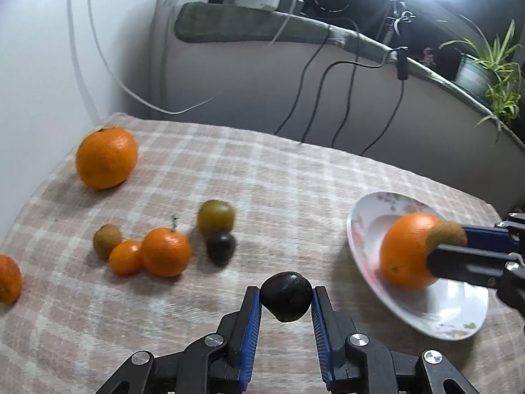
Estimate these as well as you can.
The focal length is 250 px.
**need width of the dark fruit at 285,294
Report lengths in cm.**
2.4

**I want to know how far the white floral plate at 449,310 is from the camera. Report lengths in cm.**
19.3

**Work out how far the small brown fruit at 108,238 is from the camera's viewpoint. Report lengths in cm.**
15.0

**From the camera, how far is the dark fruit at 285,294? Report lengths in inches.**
4.4

